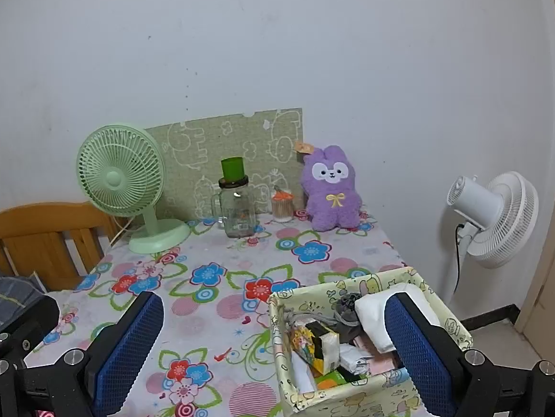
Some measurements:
<question>compared to the plush, is the white cloth located at x=369, y=308 closer to or farther from the camera?</question>
<answer>closer</answer>
<question>Does moving the green desk fan to where the white cloth located at x=369, y=308 is mean moving it farther from the camera or closer to the camera?</question>
<answer>closer</answer>
<question>Up or down in the image: which way must the box located at x=372, y=399 move to reach the white cloth located at x=369, y=308?</question>
<answer>up</answer>
<question>For the white cloth located at x=369, y=308 to end up at the green desk fan, does it shift right or left?</question>
<answer>left</answer>
